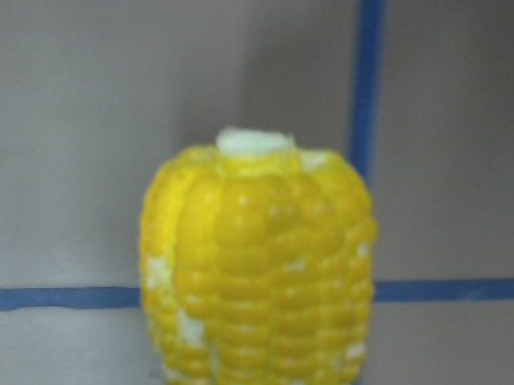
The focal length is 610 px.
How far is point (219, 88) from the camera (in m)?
0.234
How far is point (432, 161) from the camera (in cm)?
24.5
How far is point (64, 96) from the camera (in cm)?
23.2
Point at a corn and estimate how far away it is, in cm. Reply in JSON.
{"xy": [257, 225], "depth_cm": 11.4}
